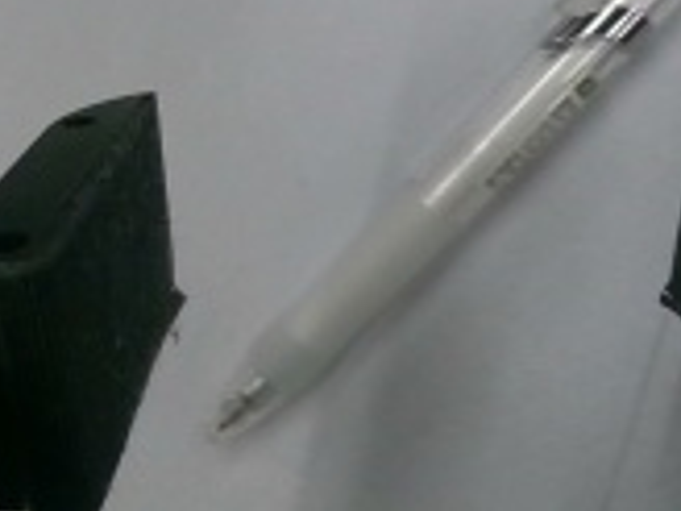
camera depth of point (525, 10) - 5.7 in
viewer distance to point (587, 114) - 5.6 in
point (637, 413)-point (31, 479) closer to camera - Point (31, 479)
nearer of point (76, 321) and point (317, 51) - Point (76, 321)
